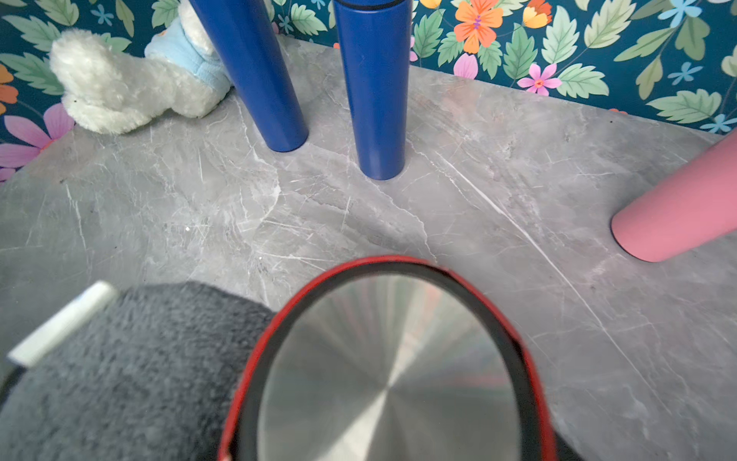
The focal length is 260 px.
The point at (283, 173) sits fourteen inches from the camera.
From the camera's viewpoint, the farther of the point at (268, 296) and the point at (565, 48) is the point at (565, 48).
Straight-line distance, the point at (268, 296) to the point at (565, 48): twenty inches.
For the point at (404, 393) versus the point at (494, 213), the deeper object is the point at (494, 213).
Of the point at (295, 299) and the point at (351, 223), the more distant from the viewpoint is the point at (351, 223).
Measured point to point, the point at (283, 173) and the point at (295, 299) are thirteen inches apart.
